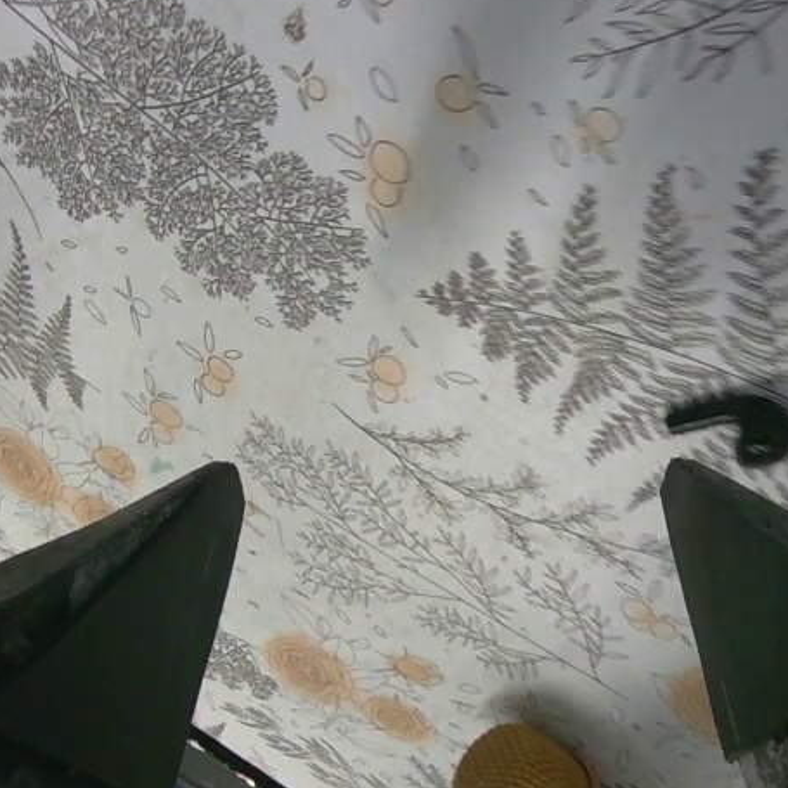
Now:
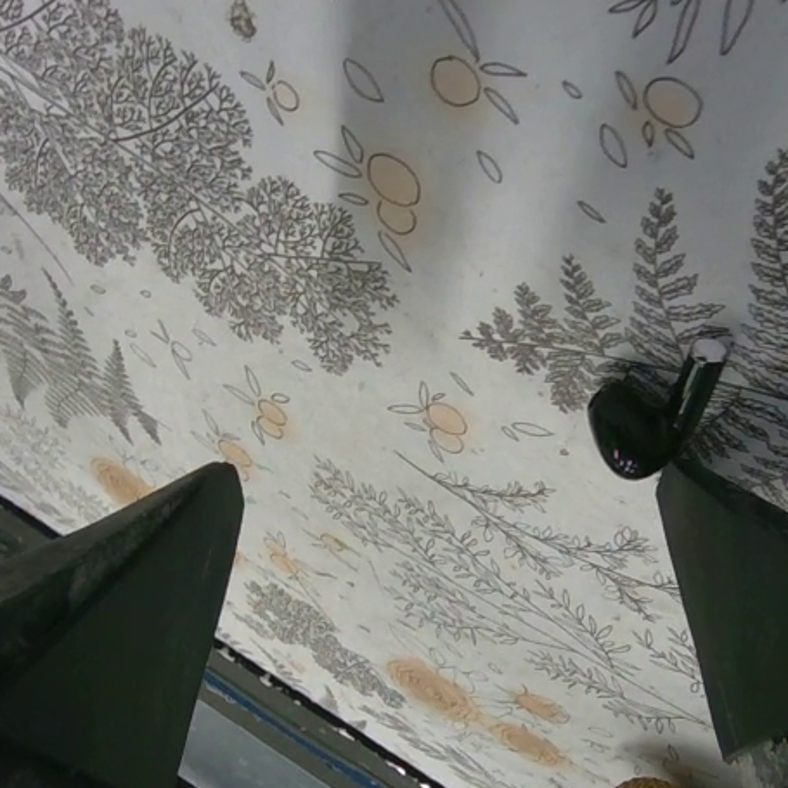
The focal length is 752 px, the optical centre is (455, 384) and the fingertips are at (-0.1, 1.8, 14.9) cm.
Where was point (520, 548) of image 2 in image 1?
[429, 494]
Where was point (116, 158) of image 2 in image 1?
[137, 123]
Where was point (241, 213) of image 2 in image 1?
[246, 181]
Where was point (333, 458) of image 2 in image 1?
[270, 413]
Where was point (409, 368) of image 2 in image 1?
[365, 323]
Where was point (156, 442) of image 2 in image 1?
[77, 406]
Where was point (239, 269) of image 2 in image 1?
[229, 229]
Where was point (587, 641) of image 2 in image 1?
[473, 587]
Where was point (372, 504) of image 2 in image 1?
[298, 459]
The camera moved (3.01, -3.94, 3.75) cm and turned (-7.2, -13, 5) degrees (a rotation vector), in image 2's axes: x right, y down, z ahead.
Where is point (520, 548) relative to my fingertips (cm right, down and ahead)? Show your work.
Same point in image 1: (429, 494)
Lens distortion: small
With the camera's turn undone = (429, 494) rotated by (7.2, 13, -5) degrees = (607, 394)
Parallax in y = 394 - 548 = -154 px
Pixels from centre = 394 - 384 = 10 px
Depth = (focal length · move down - pixels from centre · move ahead) / parallax = (752 · (-3.94) - 10 · 3.75) / (-154) = (-2962.88 - 37.5) / (-154) = -3000.38 / (-154) = 19.5 cm
Right of the camera = (x - centre x) · depth / focal length = (520 - 455) · 19.5 / 752 = 1.7 cm
Down from the camera = (y - centre y) · depth / focal length = (548 - 384) · 19.5 / 752 = 4.3 cm
From the fingertips = (right, down, depth) - fingertips = (1.7, 4.3, 19.5) - (-0.1, 1.8, 14.9) = (1.8, 2.5, 4.6) cm
Between the fingers? no
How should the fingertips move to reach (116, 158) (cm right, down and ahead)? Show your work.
Same point in image 1: (137, 123)
Lens distortion: small
With the camera's turn undone = (137, 123) rotated by (7.2, 13, -5) degrees = (289, 56)
Parallax in x = 289 - 116 = 173 px
Pixels from centre = 289 - 455 = -166 px
Depth = (focal length · move right - pixels from centre · move ahead) / parallax = (752 · 3.01 - (-166) · 3.75) / 173 = (2263.52 - (-622.5)) / 173 = 2886.02 / 173 = 16.7 cm
Right of the camera = (x - centre x) · depth / focal length = (116 - 455) · 16.7 / 752 = -7.5 cm
Down from the camera = (y - centre y) · depth / focal length = (158 - 384) · 16.7 / 752 = -5.0 cm
From the fingertips = (right, down, depth) - fingertips = (-7.5, -5.0, 16.7) - (-0.1, 1.8, 14.9) = (-7.4, -6.8, 1.8) cm
Between the fingers? no
